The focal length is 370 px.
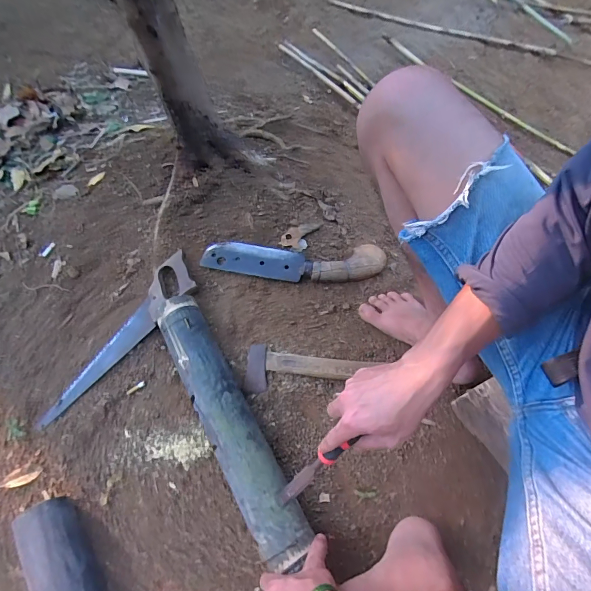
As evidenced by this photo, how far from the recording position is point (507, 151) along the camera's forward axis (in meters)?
0.411

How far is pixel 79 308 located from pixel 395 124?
73.0 cm

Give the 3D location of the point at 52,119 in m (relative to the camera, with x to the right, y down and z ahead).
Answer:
(-0.761, -0.555, 1.186)

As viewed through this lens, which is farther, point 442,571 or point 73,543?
point 73,543

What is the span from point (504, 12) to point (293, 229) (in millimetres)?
1306

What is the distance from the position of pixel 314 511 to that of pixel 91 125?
4.007 feet

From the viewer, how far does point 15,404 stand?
735 millimetres

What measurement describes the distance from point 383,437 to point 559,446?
181 millimetres

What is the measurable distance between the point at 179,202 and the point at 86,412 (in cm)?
45.9

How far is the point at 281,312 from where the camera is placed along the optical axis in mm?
742

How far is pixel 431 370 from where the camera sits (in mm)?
378

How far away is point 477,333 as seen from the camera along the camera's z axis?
36.7 cm

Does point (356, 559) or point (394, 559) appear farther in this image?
point (356, 559)

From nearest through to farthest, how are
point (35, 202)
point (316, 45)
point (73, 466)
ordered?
point (73, 466)
point (35, 202)
point (316, 45)

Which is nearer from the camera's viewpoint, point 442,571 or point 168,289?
point 442,571

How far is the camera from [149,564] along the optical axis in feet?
1.959

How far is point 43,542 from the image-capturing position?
0.554 m

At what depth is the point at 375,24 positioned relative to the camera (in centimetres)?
139.3

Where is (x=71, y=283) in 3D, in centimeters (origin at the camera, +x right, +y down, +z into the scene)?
(-48.8, -2.6, 82.5)

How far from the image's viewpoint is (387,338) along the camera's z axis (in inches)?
28.20

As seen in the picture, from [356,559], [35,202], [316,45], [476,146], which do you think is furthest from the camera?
[316,45]

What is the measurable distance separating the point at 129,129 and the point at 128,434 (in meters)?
0.842

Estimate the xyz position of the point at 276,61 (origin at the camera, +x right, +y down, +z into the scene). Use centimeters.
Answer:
(-6.4, -82.1, 129.7)
